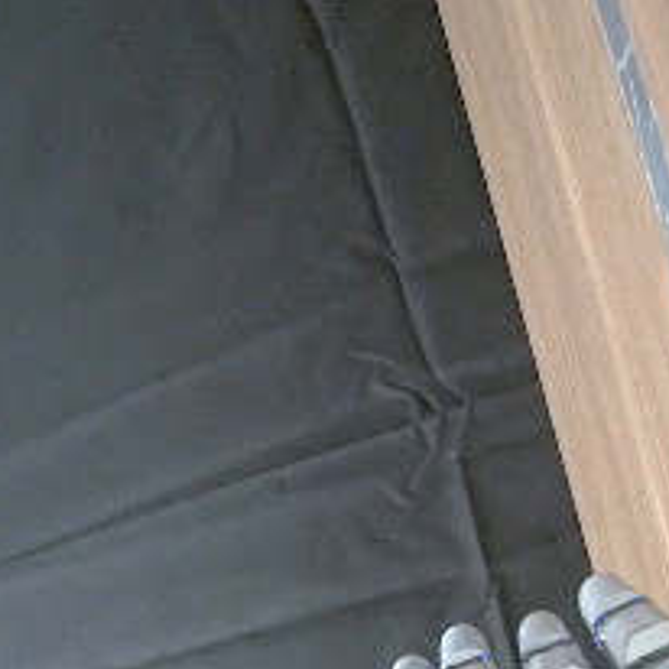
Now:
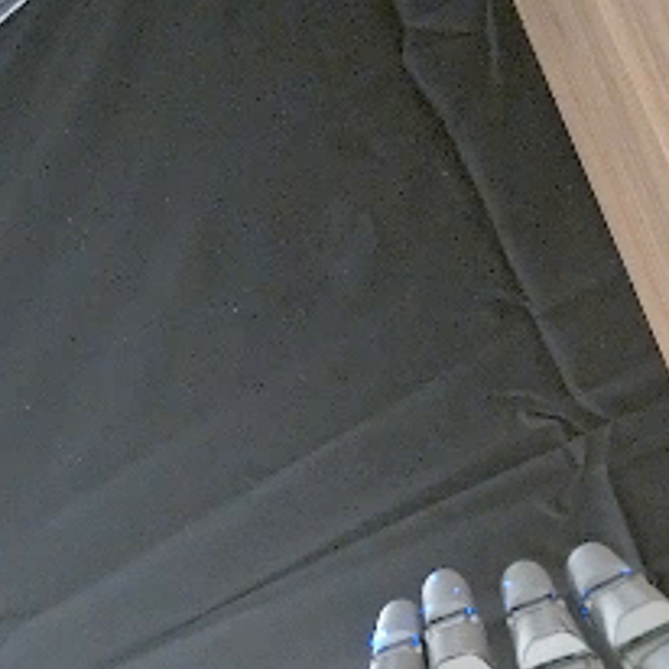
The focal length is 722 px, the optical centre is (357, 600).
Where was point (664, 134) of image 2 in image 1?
[540, 70]
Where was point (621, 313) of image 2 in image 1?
[491, 284]
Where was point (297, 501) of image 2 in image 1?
[114, 447]
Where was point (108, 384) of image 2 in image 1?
out of view
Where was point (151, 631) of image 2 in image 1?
out of view
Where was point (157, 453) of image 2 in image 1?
out of view
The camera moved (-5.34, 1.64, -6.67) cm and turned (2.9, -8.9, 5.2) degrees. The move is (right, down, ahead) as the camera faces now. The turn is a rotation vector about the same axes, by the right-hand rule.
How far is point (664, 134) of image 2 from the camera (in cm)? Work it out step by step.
Match in image 1: (540, 70)
Lens distortion: small, but non-square pixels can throw off triangulation
Depth ≈ 41.6 cm
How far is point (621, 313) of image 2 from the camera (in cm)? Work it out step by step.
Match in image 1: (491, 284)
Lens distortion: small, but non-square pixels can throw off triangulation
Depth ≈ 58.8 cm
